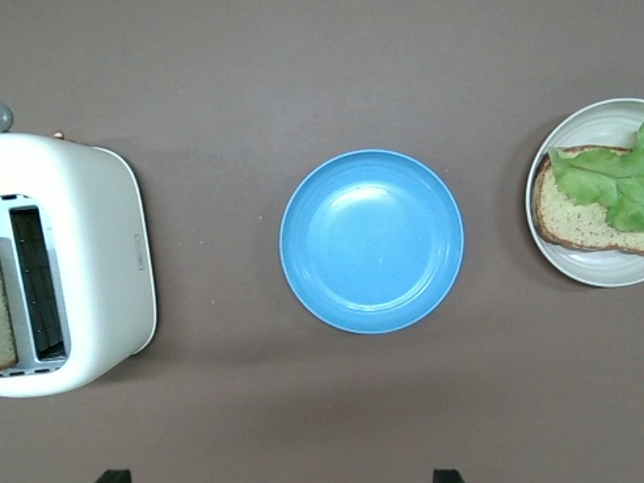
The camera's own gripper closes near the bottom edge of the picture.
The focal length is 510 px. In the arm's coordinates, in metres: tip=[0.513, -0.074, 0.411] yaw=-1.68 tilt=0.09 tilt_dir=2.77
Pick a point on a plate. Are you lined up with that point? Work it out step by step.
Plate: at (371, 230)
Where the gripper would land: (315, 279)
Error right in the picture ≈ 0.062 m
Error up in the picture ≈ 0.054 m
Picture right, in the arm's axes = (cos(yaw), sin(yaw)) = (cos(-1.68), sin(-1.68)) = (-0.109, -0.994)
Picture up, in the arm's axes = (-sin(yaw), cos(yaw)) = (0.994, -0.109)
Move = error right × picture right + error up × picture up = 0.062 × (-0.109, -0.994) + 0.054 × (0.994, -0.109) = (0.047, -0.068) m
Goal = tip + move = (0.513, -0.074) + (0.047, -0.068) = (0.560, -0.142) m
Distance to move = √(0.047² + (-0.068)²) = 0.083 m
Lined up (within 0.02 m)? 0.083 ≥ 0.02, so no
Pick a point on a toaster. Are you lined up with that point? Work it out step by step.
Toaster: at (57, 200)
Where the gripper would land: (315, 279)
Error right in the picture ≈ -0.205 m
Error up in the picture ≈ 0.092 m
Picture right, in the arm's axes = (cos(yaw), sin(yaw)) = (cos(-1.68), sin(-1.68)) = (-0.109, -0.994)
Picture up, in the arm's axes = (-sin(yaw), cos(yaw)) = (0.994, -0.109)
Move = error right × picture right + error up × picture up = -0.205 × (-0.109, -0.994) + 0.092 × (0.994, -0.109) = (0.114, 0.194) m
Goal = tip + move = (0.513, -0.074) + (0.114, 0.194) = (0.627, 0.120) m
Distance to move = √(0.114² + 0.194²) = 0.225 m
Lined up (within 0.02 m)? 0.225 ≥ 0.02, so no
